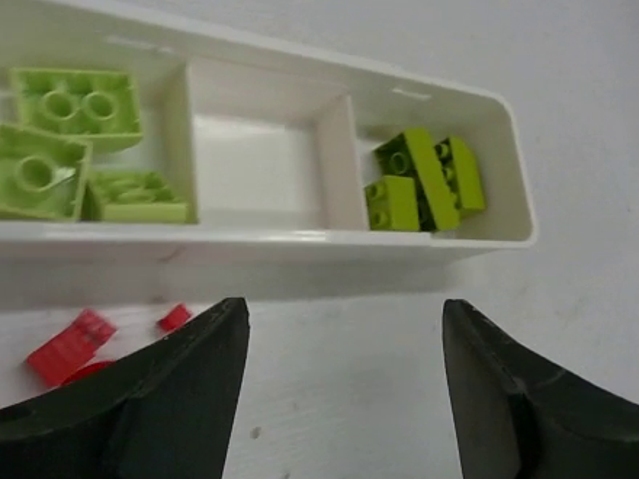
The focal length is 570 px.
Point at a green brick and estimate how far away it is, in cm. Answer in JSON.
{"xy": [121, 196], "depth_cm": 22.6}
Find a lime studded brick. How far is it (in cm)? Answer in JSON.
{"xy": [461, 167], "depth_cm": 35.2}
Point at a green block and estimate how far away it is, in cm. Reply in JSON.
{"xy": [34, 179], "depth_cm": 20.4}
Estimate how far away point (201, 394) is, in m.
0.106
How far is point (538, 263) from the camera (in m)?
0.424
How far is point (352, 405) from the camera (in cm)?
30.6
